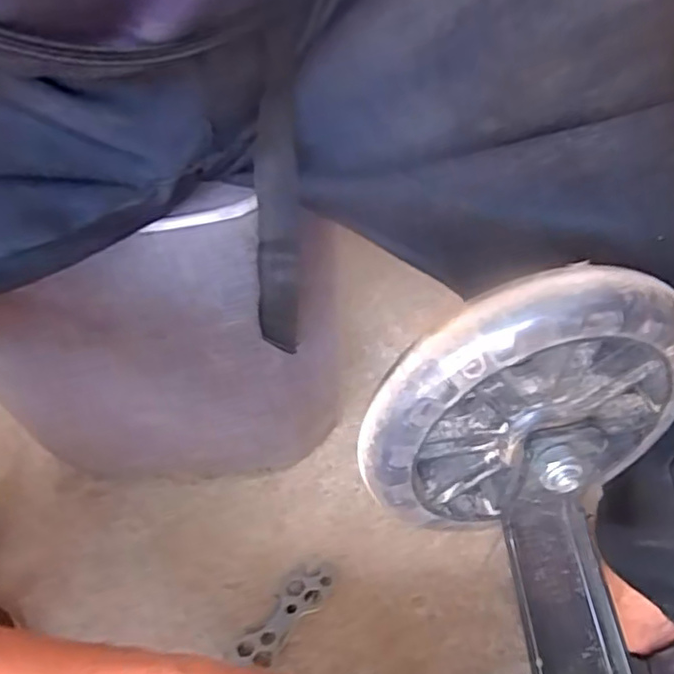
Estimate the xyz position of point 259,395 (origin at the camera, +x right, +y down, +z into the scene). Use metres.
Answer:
(-0.061, 0.051, 0.569)

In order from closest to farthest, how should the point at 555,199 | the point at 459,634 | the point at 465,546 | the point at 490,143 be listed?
the point at 555,199, the point at 490,143, the point at 459,634, the point at 465,546

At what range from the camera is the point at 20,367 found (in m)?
0.534

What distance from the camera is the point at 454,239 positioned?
1.019ft

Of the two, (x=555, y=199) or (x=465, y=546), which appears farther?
(x=465, y=546)

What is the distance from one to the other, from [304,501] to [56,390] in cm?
24.0

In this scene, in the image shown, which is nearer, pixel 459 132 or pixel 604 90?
pixel 604 90

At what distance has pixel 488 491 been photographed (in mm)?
225

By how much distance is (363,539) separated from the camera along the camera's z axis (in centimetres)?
62.9

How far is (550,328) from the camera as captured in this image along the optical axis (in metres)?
0.164

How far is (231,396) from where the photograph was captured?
1.855 feet

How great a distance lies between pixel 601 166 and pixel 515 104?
0.209ft

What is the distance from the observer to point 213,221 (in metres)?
0.435

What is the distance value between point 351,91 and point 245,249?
145 mm

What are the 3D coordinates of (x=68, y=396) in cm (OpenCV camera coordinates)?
(-20.3, 5.0, 56.1)

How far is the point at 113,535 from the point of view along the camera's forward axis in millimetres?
636

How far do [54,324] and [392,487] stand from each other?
14.01 inches

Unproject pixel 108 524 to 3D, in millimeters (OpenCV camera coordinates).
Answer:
(-208, 177, 648)

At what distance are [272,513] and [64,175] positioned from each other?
1.281ft

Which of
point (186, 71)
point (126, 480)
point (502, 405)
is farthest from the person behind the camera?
point (126, 480)

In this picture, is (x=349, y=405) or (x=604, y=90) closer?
(x=604, y=90)

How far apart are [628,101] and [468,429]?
0.444ft

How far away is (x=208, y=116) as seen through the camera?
0.359m
